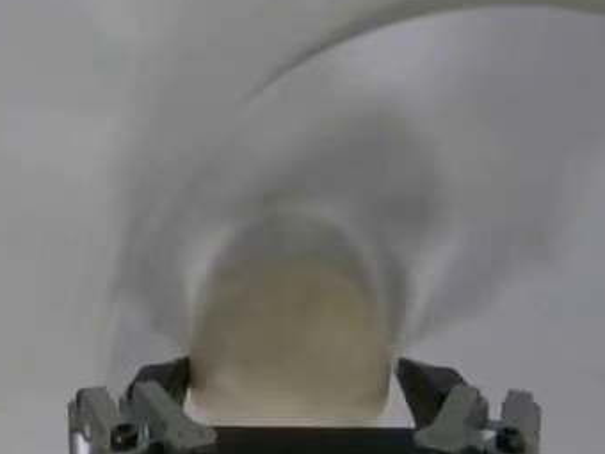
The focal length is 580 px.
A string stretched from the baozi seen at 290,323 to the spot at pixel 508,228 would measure ten centimetres.
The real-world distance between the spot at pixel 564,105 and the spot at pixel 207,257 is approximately fifteen centimetres.
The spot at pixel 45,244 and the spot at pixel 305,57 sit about thirteen centimetres from each other.
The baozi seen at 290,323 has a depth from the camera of twenty-five centimetres.
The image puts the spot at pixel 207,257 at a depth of twenty-three centimetres.
